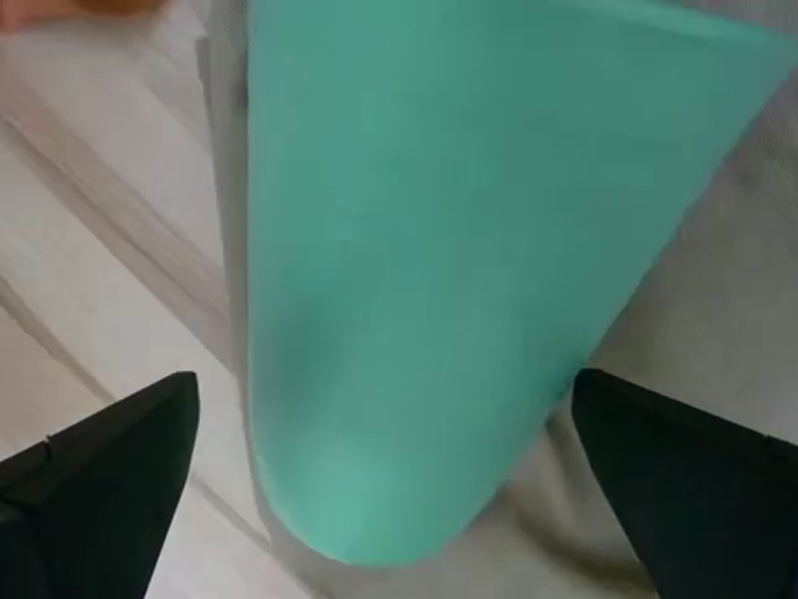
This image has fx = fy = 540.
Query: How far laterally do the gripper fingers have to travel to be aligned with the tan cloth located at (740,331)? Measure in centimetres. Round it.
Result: 9 to the right
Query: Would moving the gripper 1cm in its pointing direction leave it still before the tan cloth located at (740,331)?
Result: Yes.
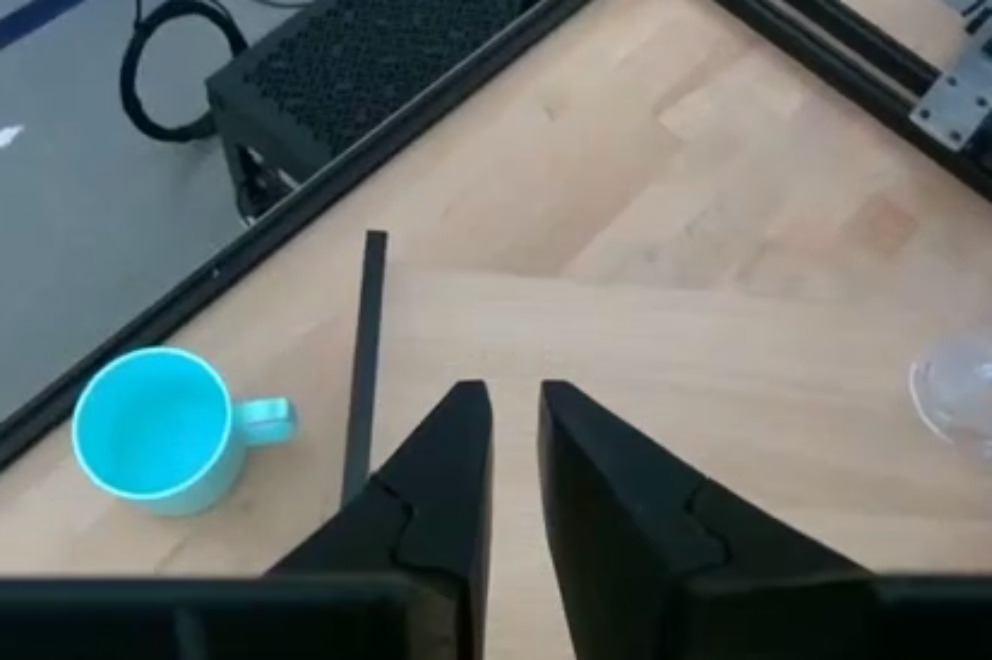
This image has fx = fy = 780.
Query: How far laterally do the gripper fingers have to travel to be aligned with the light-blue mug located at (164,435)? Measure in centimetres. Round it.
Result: 19 to the left
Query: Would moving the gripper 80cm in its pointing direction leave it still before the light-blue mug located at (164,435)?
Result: No.
